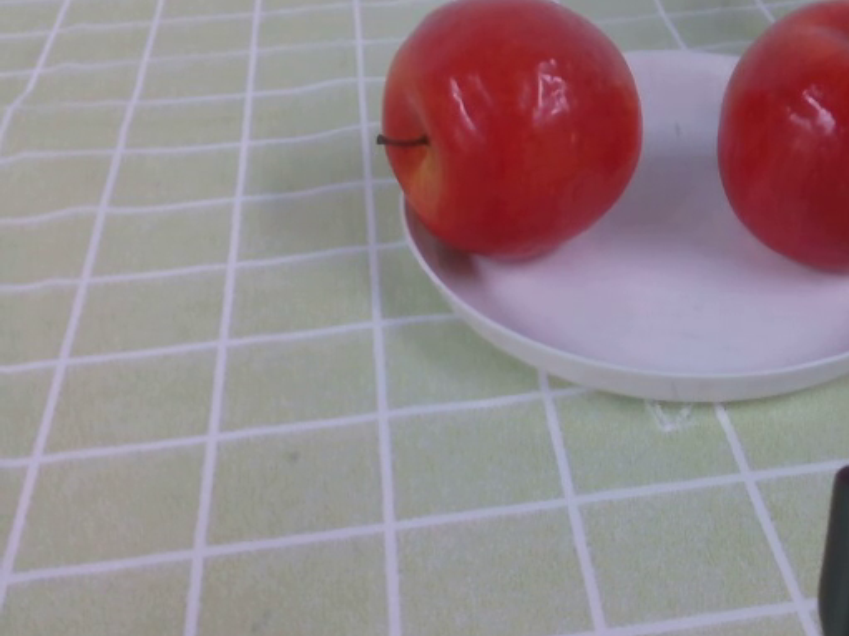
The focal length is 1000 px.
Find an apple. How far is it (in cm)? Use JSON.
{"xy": [510, 136], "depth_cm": 28.1}
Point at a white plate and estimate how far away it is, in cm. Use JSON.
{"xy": [667, 306], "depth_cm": 31.8}
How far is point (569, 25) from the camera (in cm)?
29.7
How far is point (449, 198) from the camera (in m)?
0.295
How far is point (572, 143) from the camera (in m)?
0.287
